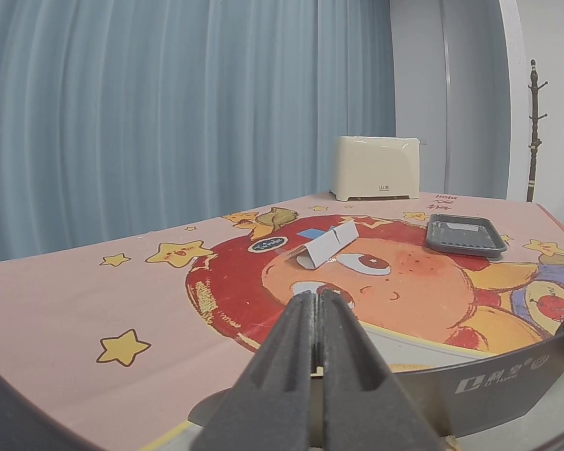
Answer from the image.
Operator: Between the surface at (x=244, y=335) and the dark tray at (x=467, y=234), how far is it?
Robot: 34 cm
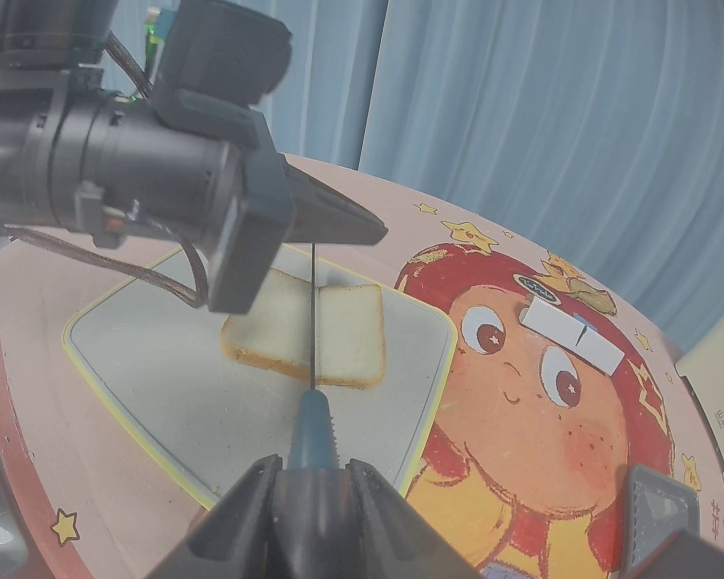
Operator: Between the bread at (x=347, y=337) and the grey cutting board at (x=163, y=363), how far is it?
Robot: 12 cm
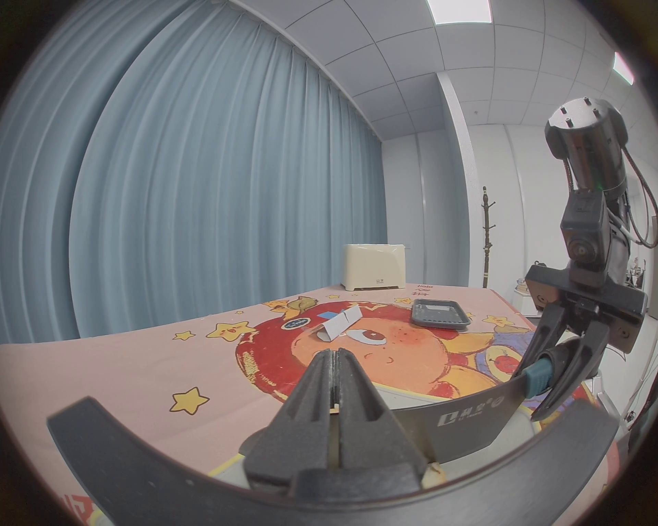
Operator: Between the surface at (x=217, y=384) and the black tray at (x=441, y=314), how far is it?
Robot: 39 cm
